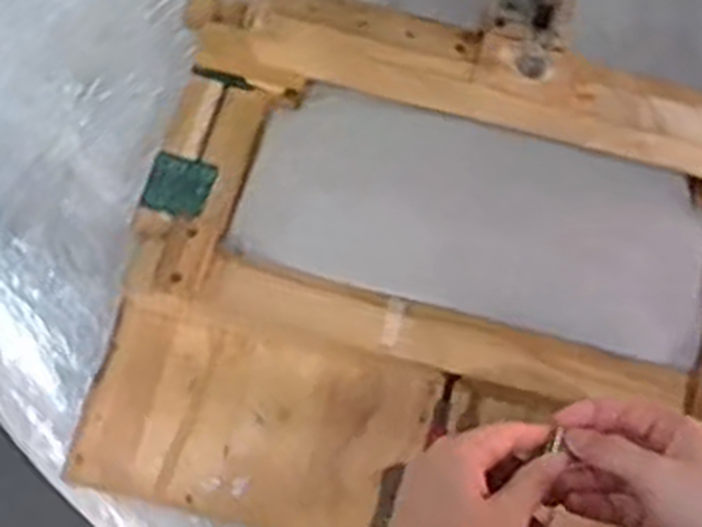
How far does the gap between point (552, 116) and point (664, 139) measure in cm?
8.3

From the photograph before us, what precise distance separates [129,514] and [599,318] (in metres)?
0.380

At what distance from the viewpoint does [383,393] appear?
0.813 m

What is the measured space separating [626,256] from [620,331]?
0.057 meters

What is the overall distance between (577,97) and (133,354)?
385 mm

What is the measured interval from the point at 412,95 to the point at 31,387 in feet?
1.214

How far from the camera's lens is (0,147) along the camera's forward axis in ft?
2.988

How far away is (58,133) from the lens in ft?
3.002

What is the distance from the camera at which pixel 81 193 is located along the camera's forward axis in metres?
0.898

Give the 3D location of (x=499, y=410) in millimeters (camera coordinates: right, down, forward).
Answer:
(112, 111, 817)

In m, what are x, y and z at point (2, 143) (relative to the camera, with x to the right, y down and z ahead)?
(-0.289, -0.100, 0.912)

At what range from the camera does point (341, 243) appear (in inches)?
32.16

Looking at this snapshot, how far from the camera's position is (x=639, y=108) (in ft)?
2.600

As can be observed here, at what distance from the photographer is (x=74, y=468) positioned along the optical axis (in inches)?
31.66

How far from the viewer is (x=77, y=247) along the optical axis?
0.883 m

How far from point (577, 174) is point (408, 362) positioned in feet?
0.631

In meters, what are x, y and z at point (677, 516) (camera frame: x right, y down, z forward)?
(0.184, 0.142, 0.607)

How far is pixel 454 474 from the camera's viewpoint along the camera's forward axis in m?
0.609
